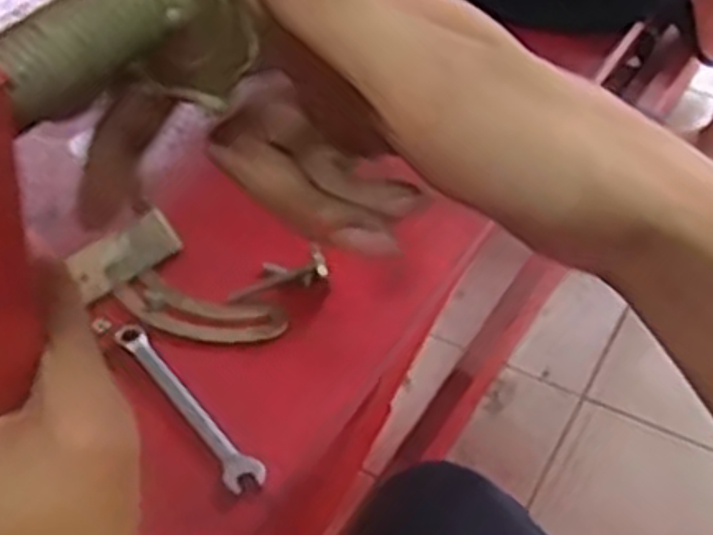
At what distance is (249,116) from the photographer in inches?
10.72

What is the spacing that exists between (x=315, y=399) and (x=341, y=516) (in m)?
0.58

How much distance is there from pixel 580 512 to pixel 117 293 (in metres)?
0.61

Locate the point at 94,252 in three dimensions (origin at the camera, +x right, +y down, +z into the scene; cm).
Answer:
(-15.8, -0.9, 63.8)

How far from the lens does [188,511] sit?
54.6 centimetres

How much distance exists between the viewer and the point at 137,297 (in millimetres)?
641

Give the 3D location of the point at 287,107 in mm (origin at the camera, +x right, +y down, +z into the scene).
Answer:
(-18, -41, 272)

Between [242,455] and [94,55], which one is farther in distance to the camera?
[242,455]

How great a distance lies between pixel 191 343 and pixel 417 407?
20.27 inches

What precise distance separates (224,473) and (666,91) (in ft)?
3.73

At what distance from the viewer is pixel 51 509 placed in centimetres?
24.0

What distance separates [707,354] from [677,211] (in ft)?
0.19

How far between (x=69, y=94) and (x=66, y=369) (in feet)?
0.22

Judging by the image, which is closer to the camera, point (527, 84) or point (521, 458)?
point (527, 84)

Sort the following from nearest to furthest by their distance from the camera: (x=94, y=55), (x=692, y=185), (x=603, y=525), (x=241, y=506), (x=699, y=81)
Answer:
(x=94, y=55) → (x=692, y=185) → (x=241, y=506) → (x=603, y=525) → (x=699, y=81)

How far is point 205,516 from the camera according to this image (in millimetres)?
543

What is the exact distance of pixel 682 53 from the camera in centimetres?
156.6

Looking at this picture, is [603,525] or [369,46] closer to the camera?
[369,46]

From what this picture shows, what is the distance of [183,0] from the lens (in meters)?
0.22

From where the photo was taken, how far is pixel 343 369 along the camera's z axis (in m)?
0.58

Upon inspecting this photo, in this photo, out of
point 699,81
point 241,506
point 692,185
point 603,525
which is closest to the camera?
point 692,185

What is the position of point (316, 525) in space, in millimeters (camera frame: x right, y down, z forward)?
(-42, 274, 1119)

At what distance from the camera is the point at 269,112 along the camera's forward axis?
27.2cm
